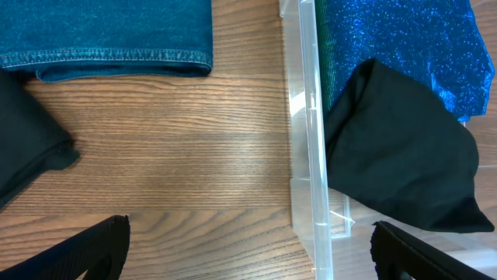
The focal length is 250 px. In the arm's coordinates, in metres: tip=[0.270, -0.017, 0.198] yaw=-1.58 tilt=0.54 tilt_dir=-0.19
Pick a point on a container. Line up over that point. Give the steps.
Container: pixel (345, 259)
Spot straight below the gripper: (229, 181)
Offset right in the picture ≈ 0.144 m
Offset up in the picture ≈ -0.095 m
Picture right, in the arm's axes = (cos(yaw), sin(yaw)) = (cos(-1.58), sin(-1.58)) = (-0.009, -1.000)
Picture up, in the arm's axes = (-sin(yaw), cos(yaw)) = (1.000, -0.009)
Move = offset right · picture right + offset up · picture up = 0.144 · (-0.009, -1.000) + (-0.095) · (1.000, -0.009) = (-0.096, -0.143) m
Goal = tip + move = (0.270, -0.017) + (-0.096, -0.143) = (0.174, -0.160) m
Length of the move = √((-0.096)² + (-0.143)²) = 0.172 m
Lined up before moving (within 0.02 m)? 0.172 ≥ 0.02, so no
